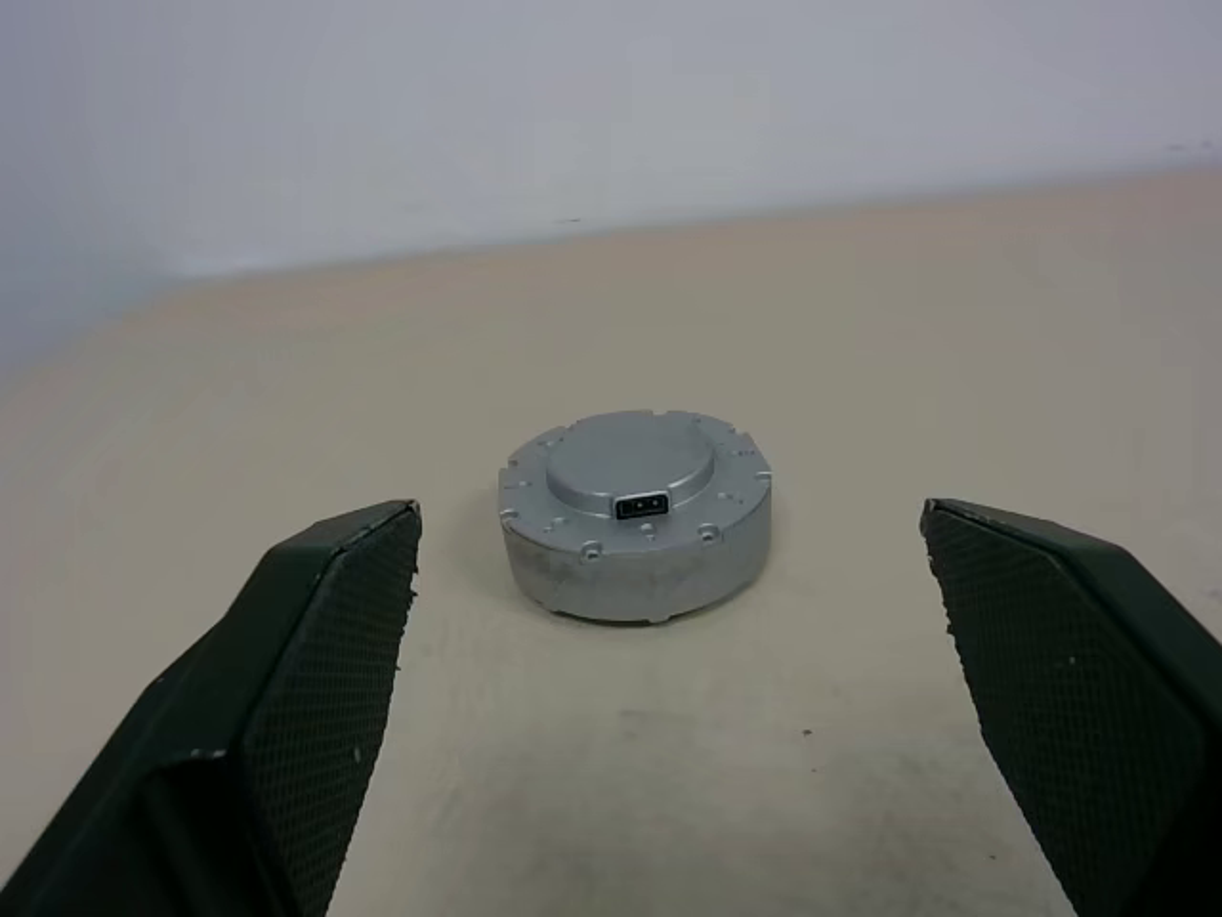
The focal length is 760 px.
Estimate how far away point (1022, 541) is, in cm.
8.0
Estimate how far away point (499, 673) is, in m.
0.209
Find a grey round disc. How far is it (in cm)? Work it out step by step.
Pixel: (634, 511)
Edges: (501, 516), (770, 516)
Apparent span = 770 - 501 = 269 px
True span ≈ 8.1 cm
Distance from the camera = focal length * true span / apparent span = 760 * 8.1 / 269 = 22.9 cm
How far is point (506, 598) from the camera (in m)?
0.238
